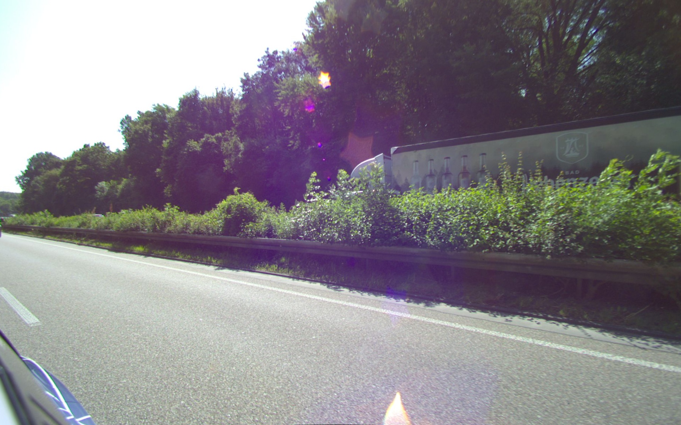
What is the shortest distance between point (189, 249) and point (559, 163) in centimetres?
1317

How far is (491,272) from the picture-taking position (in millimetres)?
6929

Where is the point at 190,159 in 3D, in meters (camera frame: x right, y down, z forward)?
(-16.97, -5.86, 41.54)

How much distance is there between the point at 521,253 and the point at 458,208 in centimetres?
194

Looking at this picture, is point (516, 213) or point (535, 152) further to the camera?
point (535, 152)

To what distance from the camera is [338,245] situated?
8.06 m

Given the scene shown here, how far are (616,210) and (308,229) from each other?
628 centimetres

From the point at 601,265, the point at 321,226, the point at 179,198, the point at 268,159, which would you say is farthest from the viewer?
the point at 179,198

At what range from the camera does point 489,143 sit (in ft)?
42.6

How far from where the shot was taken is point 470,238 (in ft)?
19.4

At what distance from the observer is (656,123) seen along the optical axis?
10.0 metres

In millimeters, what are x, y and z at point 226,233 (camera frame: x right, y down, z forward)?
(-3497, 684, 11367)

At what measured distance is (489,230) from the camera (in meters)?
6.12

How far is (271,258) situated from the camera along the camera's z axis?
33.5 feet

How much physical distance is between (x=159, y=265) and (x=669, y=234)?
11584 millimetres

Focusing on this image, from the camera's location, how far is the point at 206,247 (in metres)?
13.3

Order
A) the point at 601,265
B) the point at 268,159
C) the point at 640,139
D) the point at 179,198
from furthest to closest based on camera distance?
the point at 179,198 → the point at 268,159 → the point at 640,139 → the point at 601,265

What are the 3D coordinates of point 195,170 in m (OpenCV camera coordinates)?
(-16.54, -4.73, 41.99)

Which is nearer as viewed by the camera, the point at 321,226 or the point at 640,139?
the point at 321,226

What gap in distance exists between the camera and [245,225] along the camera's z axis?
1094 cm

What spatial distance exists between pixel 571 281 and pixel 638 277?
4.52ft

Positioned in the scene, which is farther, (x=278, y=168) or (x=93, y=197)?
(x=93, y=197)

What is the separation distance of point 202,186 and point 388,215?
143 ft
